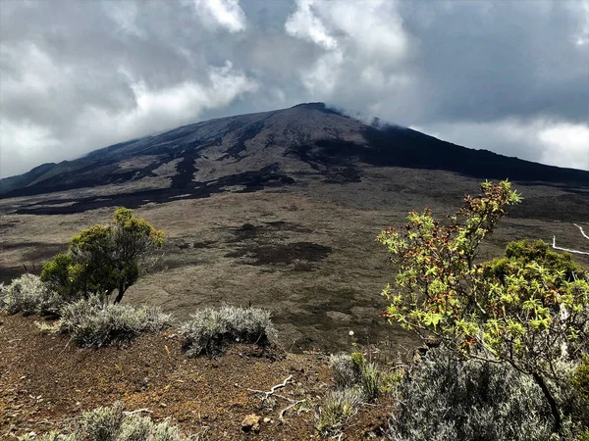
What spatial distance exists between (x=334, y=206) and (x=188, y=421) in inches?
1721

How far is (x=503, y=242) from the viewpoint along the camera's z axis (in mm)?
27359

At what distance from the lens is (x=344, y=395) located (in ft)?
15.3

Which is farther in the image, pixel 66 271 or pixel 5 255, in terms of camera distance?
pixel 5 255

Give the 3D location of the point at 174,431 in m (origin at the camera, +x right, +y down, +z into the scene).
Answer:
(-1.35, 2.38, 3.87)

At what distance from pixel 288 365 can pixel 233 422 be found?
1.88m

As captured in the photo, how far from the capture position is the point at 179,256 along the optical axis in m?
24.9

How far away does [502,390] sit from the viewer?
397cm

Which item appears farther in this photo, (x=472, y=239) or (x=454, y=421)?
(x=472, y=239)

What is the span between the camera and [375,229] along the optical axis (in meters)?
33.0

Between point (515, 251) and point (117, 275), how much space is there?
44.4ft

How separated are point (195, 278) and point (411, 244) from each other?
16545 mm

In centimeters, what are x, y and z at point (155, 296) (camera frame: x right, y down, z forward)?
(-656, 359, 1622)

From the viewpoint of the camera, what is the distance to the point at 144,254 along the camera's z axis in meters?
9.75

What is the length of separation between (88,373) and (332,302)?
11.6m

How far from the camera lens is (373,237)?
1172 inches

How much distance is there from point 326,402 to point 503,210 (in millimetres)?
3272

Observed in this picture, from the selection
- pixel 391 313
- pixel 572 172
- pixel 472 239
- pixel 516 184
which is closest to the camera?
pixel 391 313

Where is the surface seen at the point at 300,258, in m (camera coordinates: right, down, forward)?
(0.45, 2.66, 24.14)

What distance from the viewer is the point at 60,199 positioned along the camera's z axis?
66062 millimetres

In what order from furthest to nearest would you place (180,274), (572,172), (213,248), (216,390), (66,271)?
(572,172)
(213,248)
(180,274)
(66,271)
(216,390)

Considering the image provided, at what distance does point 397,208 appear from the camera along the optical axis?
45688 millimetres

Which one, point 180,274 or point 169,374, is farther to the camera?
point 180,274
